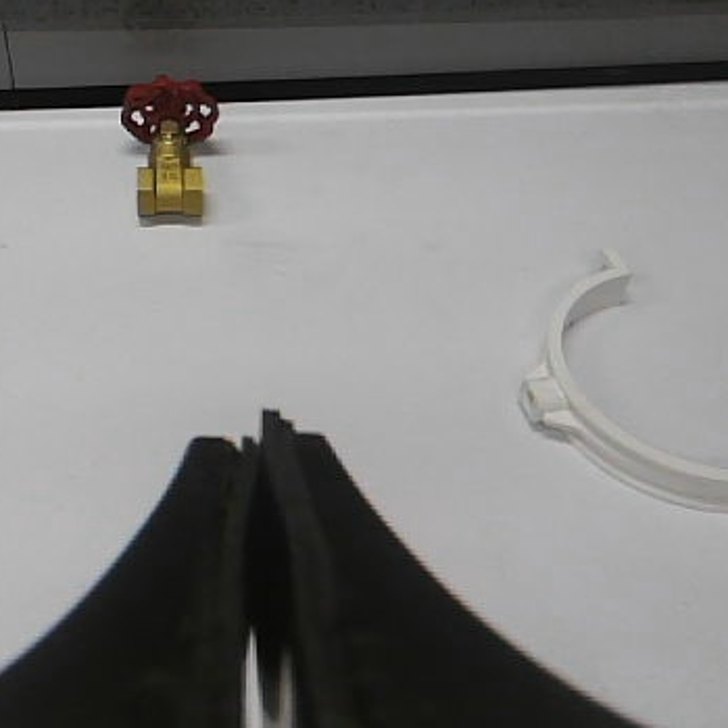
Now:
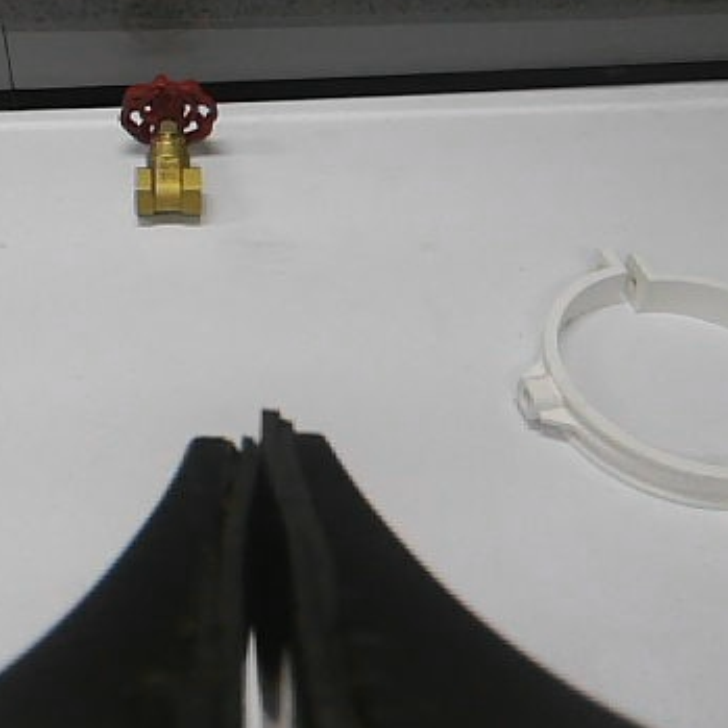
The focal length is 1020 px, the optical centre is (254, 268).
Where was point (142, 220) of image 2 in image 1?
[143, 220]
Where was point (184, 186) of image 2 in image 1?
[185, 187]
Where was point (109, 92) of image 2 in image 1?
[110, 92]
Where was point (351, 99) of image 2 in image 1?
[353, 99]
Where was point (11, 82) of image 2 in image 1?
[12, 81]
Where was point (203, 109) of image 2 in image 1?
[204, 109]
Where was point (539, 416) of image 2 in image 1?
[542, 418]
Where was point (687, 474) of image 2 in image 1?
[691, 476]
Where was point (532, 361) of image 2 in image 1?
[536, 363]
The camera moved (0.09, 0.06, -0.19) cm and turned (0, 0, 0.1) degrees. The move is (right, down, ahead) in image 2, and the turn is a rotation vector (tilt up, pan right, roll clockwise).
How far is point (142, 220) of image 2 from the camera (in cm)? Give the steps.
Same point in image 1: (143, 220)
Lens distortion: small
Without the rotation = (143, 220) rotated by (0, 0, -0.1) degrees = (143, 220)
Disparity in x = 143 - 142 = 1 px, too small to triangulate
Depth by eye ≈ 52.5 cm
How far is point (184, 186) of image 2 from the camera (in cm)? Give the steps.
Same point in image 1: (185, 187)
Lens distortion: small
Without the rotation = (185, 187) rotated by (0, 0, -0.1) degrees = (185, 187)
Disparity in x = 185 - 184 = 1 px, too small to triangulate
Depth by eye ≈ 51.3 cm
